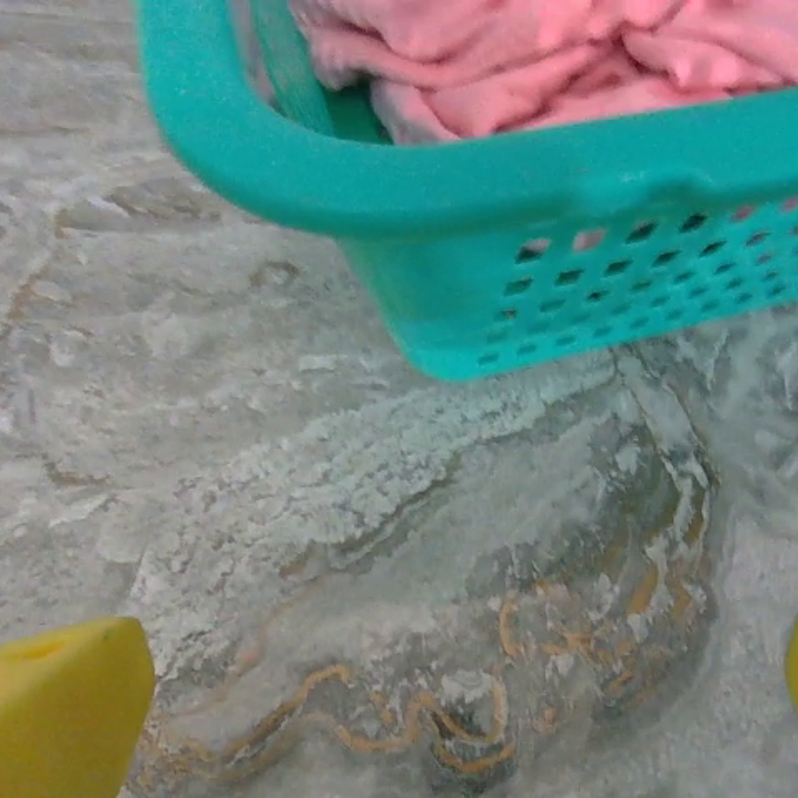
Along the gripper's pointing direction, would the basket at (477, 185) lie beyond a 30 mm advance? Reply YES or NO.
NO.

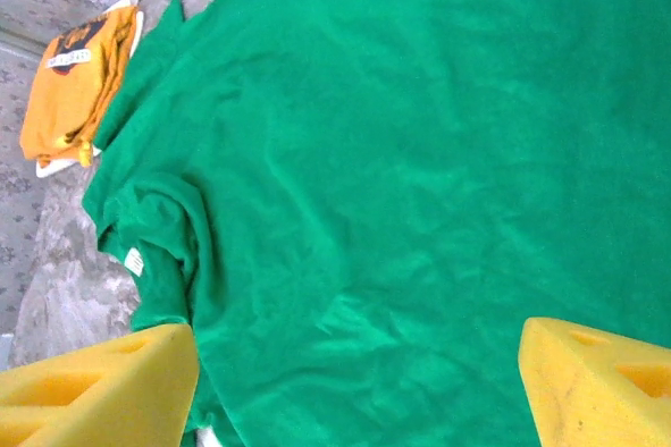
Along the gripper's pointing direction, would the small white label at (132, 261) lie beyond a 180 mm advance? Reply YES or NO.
YES.

